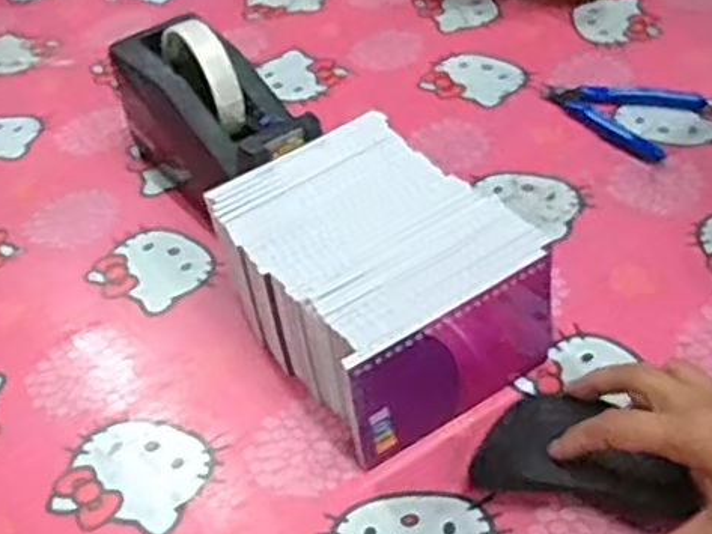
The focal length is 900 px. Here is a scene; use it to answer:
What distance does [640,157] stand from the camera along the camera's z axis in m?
0.66

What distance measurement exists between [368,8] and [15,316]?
1.480 ft

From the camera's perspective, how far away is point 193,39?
1.976 feet

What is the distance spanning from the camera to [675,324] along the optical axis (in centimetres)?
55.2

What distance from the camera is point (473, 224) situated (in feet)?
1.69

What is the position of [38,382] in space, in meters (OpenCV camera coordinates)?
(-0.196, 0.072, 0.553)

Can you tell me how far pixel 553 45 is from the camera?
780 millimetres

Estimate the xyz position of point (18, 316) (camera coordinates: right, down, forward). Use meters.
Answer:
(-0.225, 0.033, 0.596)

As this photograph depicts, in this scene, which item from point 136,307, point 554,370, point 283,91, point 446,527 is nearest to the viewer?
point 446,527

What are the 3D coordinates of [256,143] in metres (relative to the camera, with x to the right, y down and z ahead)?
(-0.062, -0.077, 0.562)

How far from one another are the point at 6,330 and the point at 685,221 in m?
0.46

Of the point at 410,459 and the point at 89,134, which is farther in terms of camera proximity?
the point at 89,134

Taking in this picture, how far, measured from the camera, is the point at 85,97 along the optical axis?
0.78 meters

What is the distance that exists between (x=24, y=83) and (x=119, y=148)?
0.544ft

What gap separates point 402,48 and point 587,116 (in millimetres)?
188

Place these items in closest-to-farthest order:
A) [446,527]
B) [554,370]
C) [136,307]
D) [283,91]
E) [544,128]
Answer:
[446,527] < [554,370] < [136,307] < [544,128] < [283,91]

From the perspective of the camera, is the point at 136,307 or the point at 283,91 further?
the point at 283,91

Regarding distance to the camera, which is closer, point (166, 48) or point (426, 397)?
point (426, 397)

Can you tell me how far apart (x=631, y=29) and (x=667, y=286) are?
311mm

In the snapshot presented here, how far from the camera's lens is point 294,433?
51.3 cm

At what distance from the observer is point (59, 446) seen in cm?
51.8

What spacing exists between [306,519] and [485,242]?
7.01 inches

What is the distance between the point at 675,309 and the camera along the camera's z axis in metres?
0.56
